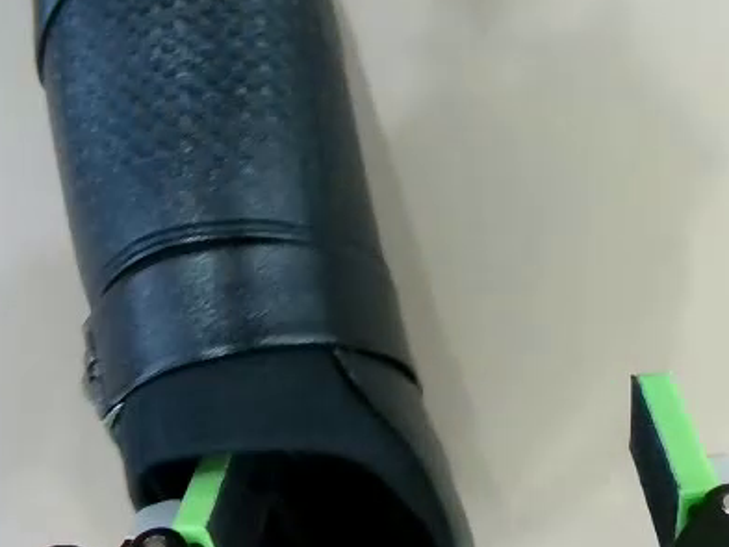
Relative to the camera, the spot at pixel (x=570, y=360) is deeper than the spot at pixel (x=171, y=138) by 0.084 m.
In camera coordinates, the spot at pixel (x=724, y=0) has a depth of 0.176 m.
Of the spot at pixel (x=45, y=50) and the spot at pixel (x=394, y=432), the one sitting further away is the spot at pixel (x=45, y=50).
